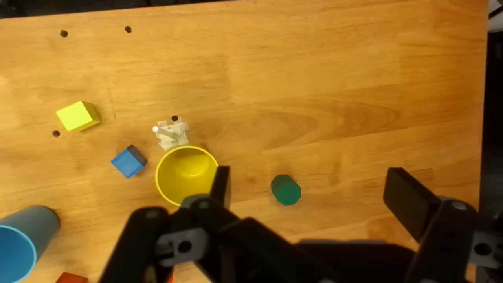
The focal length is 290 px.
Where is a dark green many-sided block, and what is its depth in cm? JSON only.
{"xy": [286, 193], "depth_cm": 42.6}
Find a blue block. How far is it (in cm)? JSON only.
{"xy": [129, 162], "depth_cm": 39.1}
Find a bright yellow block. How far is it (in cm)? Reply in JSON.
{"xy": [77, 116], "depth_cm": 37.0}
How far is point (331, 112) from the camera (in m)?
0.45
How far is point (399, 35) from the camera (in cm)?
44.7
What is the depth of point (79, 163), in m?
0.41
